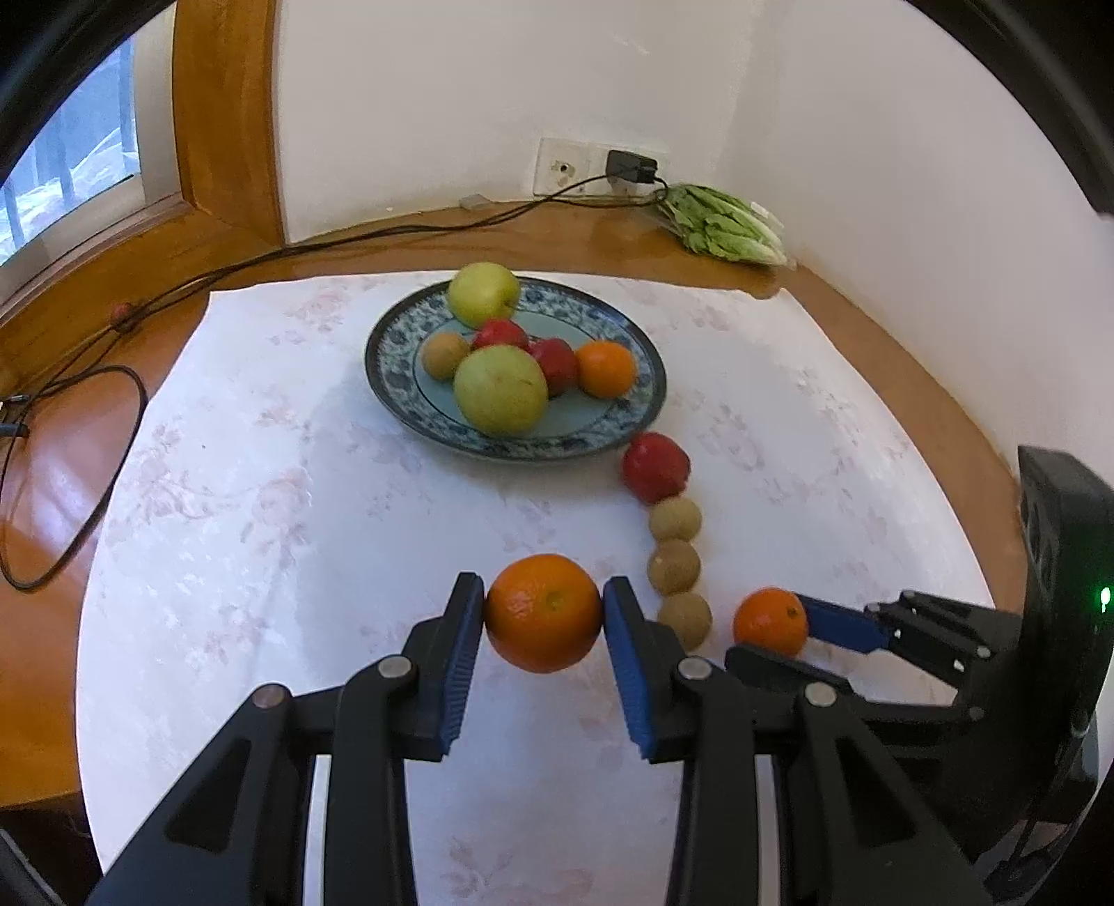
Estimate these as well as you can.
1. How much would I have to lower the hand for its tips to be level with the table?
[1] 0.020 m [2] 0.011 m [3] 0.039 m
[3] 0.039 m
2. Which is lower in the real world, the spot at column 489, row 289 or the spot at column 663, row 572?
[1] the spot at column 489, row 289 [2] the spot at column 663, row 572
[2] the spot at column 663, row 572
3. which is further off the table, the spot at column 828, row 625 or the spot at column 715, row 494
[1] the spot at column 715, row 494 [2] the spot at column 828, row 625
[2] the spot at column 828, row 625
